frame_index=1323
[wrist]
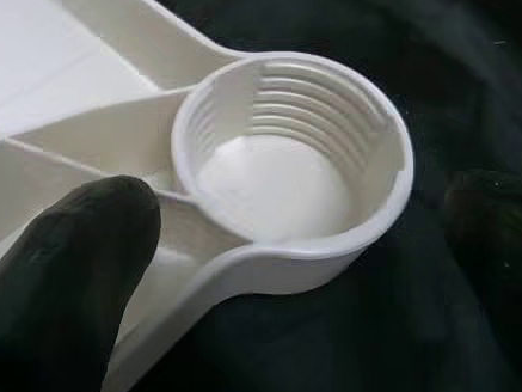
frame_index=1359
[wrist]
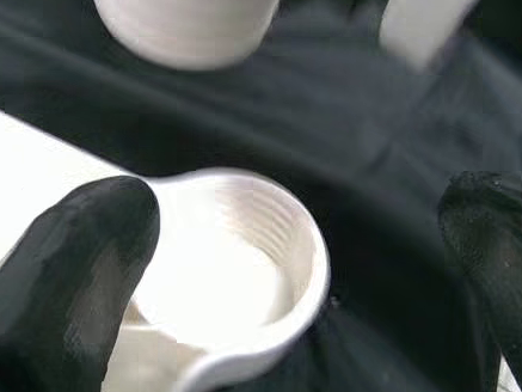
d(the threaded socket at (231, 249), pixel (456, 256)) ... 8.0 cm
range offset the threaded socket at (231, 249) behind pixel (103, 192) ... 7.5 cm
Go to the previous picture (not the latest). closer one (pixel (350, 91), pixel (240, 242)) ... pixel (240, 242)
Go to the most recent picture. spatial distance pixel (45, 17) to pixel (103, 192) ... 14.9 cm
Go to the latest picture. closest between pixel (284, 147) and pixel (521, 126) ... pixel (284, 147)
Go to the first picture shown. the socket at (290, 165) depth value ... 14.3 cm
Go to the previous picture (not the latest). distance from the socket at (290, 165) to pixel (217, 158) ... 2.2 cm
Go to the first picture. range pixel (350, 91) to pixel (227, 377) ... 8.0 cm
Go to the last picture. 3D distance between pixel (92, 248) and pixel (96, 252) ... 0.1 cm
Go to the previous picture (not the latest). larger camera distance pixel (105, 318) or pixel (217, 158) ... pixel (217, 158)
